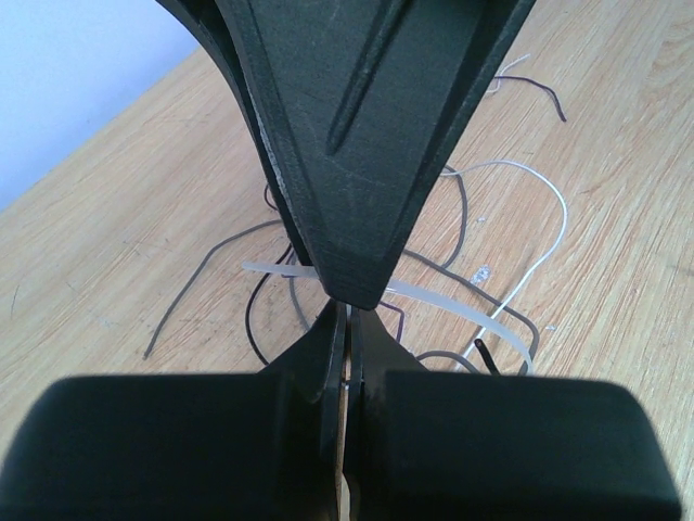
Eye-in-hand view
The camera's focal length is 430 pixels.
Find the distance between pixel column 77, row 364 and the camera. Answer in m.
0.32

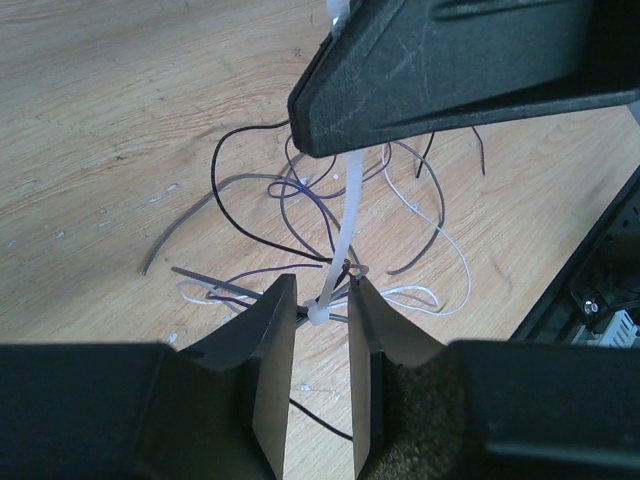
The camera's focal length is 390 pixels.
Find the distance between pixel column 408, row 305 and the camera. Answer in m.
0.36

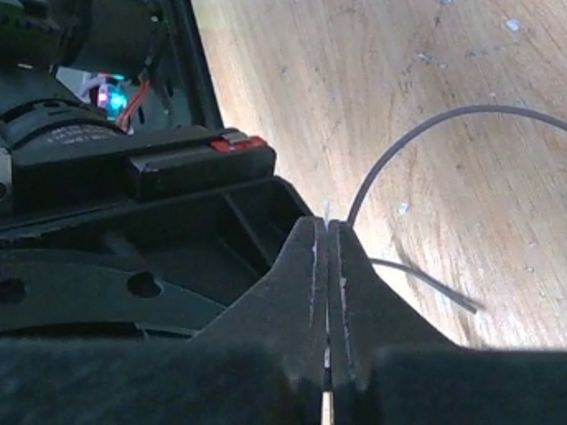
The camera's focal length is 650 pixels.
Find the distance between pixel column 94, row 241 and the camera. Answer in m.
0.19

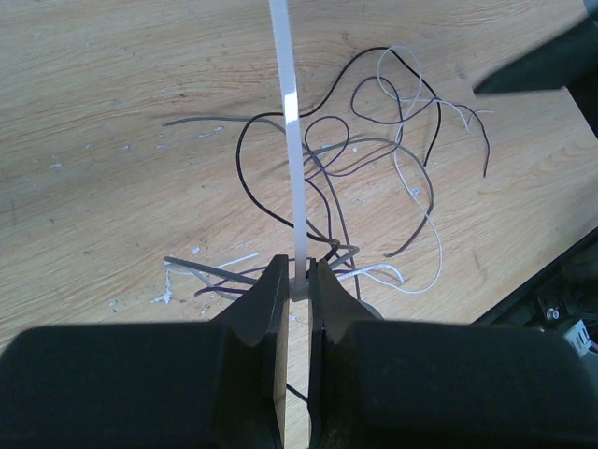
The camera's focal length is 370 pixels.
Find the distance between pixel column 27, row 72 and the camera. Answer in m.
0.28

